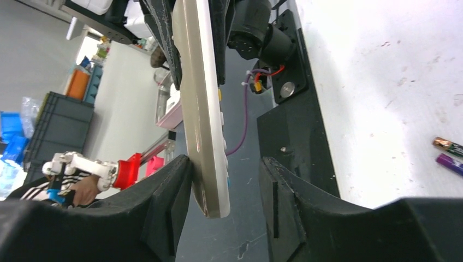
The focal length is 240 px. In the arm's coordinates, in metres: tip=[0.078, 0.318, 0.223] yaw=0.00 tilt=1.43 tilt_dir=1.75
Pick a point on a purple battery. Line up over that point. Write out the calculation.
Purple battery: at (453, 165)
Where the gripper would land: (225, 159)
Gap right in the image ≈ 0.079 m
Gap up in the image ≈ 0.019 m (measured in the arm's xy plane; from this camera angle, the point appears below the landing spot)
Image right, in the arm's axes = (cos(yaw), sin(yaw)) = (cos(0.00), sin(0.00)) = (1.000, 0.000)
Image up, in the arm's axes = (-sin(yaw), cos(yaw)) = (0.000, 1.000)
Move = gap right × image right + gap up × image up = 0.079 × (1.000, 0.000) + 0.019 × (0.000, 1.000) = (0.079, 0.019) m
Target = tip + move = (0.078, 0.318) + (0.079, 0.019) = (0.157, 0.337) m
Distance to move = √(0.079² + 0.019²) = 0.081 m
Already lined up (within 0.02 m)? 0.081 ≥ 0.02, so no
